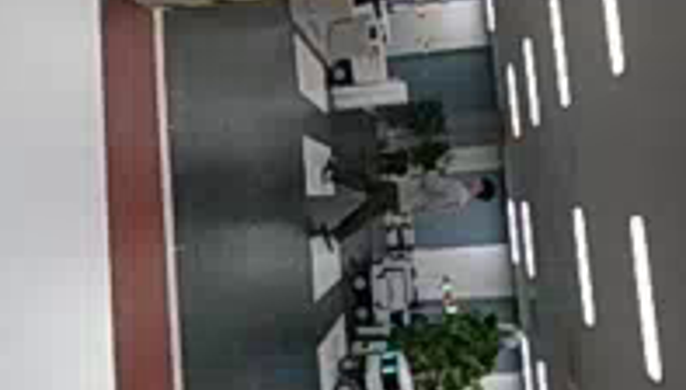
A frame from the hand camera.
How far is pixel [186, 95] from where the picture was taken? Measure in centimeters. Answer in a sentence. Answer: The camera's distance to pixel [186, 95] comes out to 354 cm.
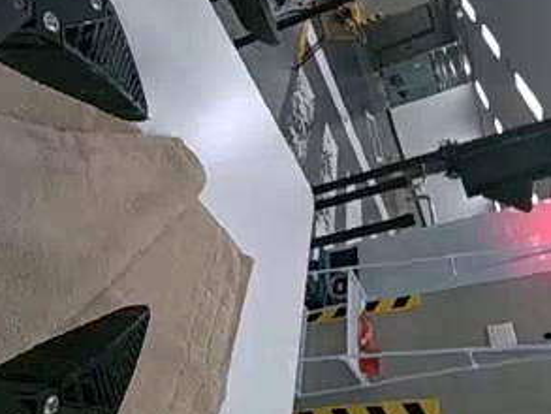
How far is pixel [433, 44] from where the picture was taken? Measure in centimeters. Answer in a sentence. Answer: The camera's distance to pixel [433, 44] comes out to 647 cm.
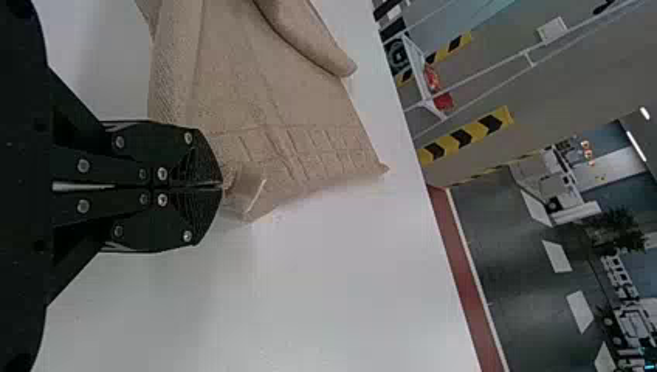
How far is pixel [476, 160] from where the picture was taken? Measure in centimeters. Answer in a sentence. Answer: The camera's distance to pixel [476, 160] comes out to 243 cm.
